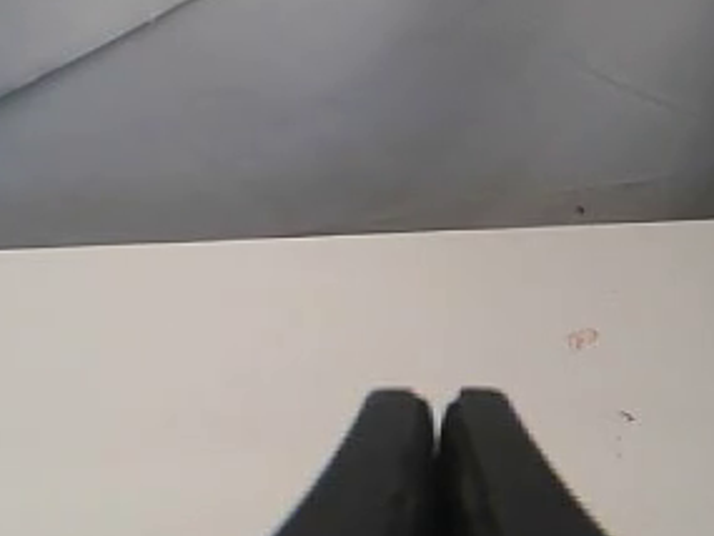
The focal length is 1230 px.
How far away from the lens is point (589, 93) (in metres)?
0.94

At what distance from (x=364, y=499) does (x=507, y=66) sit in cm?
86.0

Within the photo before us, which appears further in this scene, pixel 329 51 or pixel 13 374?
pixel 329 51

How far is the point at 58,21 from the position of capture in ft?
3.00

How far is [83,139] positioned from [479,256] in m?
0.41

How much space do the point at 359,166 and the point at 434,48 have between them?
0.372 ft

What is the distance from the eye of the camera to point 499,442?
104 millimetres

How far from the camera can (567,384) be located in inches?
21.89

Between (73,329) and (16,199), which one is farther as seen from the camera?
(16,199)

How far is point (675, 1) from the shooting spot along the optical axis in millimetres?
901

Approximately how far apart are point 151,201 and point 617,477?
22.76 inches

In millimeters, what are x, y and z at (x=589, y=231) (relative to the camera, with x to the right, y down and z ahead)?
(132, -21, 694)

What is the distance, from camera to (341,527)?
0.09 m

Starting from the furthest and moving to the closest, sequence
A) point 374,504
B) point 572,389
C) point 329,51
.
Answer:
point 329,51, point 572,389, point 374,504

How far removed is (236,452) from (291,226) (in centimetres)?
48.0

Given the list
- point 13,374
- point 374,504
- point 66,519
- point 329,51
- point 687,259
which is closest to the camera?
point 374,504

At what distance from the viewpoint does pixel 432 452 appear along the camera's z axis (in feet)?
0.34

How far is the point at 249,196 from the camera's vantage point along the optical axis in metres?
0.99

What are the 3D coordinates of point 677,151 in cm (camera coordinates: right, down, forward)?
(25.1, -9.1, 95.4)

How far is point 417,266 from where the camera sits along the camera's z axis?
2.198 feet

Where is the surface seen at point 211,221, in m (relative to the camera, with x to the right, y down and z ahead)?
(-0.116, -0.038, 0.998)

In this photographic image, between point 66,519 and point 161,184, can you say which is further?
point 161,184

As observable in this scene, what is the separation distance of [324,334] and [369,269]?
0.07 m
